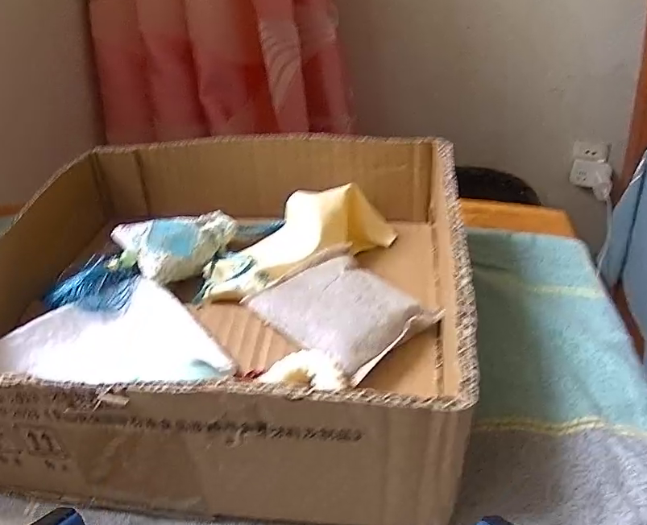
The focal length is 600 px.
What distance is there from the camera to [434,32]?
1.14 m

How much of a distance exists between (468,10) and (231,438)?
3.692 feet

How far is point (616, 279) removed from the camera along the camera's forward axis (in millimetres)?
1087

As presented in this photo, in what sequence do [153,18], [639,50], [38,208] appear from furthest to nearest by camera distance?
[639,50] → [153,18] → [38,208]

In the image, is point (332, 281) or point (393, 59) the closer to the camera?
point (332, 281)

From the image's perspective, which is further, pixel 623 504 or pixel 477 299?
pixel 477 299

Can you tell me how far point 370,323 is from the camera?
28.6 cm

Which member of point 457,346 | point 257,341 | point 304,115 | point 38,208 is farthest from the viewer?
point 304,115

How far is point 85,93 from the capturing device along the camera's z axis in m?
0.81

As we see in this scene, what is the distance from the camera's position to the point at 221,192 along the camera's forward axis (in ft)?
1.40

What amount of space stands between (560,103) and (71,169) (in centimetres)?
108.0

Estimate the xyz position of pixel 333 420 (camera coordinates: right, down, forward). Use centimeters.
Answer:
(0.3, 5.1, 19.0)

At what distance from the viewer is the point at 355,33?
1156 mm

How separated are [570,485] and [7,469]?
0.842 ft

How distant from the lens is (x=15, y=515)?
0.766 ft

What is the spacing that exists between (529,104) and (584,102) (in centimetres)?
12.3

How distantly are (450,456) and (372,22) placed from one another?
1100 mm

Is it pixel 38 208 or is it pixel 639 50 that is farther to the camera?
pixel 639 50

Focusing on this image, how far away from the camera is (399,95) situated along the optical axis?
3.987 ft

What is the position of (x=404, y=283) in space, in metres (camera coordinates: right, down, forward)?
(0.047, 0.011, 0.352)

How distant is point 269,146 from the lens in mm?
405

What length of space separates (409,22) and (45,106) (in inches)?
28.83

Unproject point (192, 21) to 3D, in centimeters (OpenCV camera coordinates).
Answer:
(-17.4, -34.5, 78.2)
